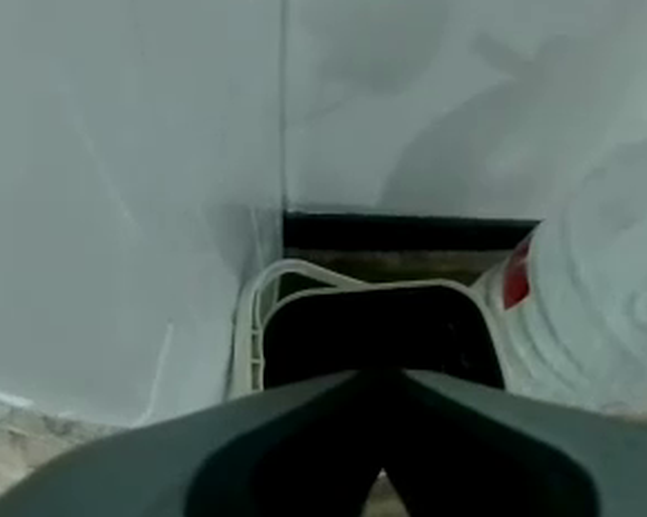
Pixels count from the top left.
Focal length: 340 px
the spot at pixel 630,41 depth (from camera) ... 21.8 centimetres
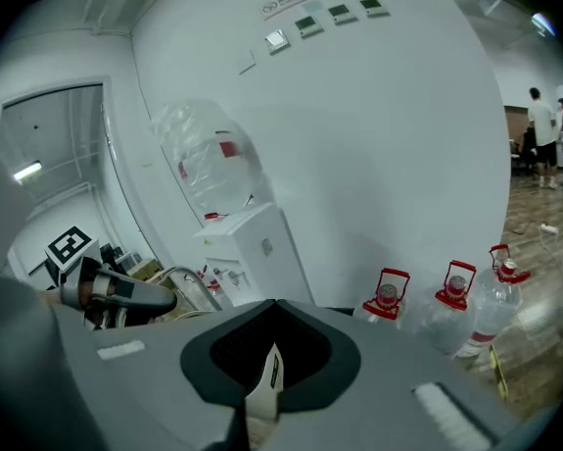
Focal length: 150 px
the spot at pixel 323,131 depth (from camera) ... 43.9 centimetres
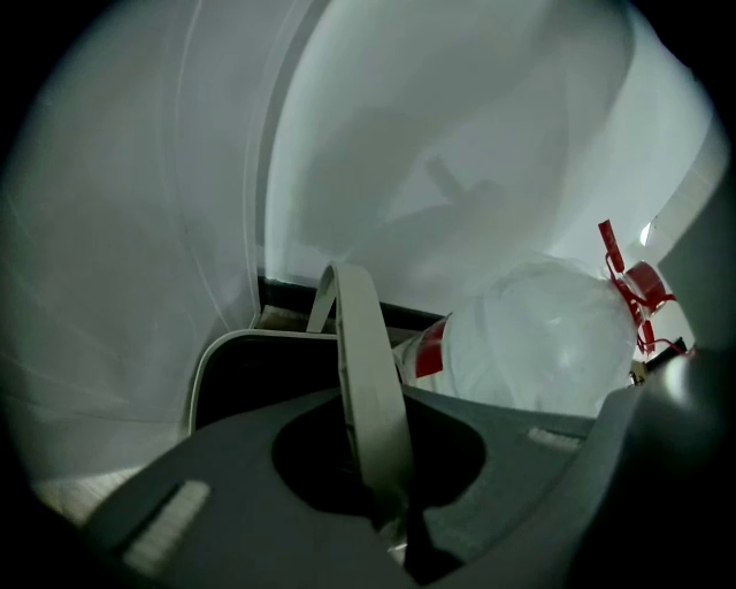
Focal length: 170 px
the spot at pixel 465,353 depth (from camera) ... 18.0 centimetres
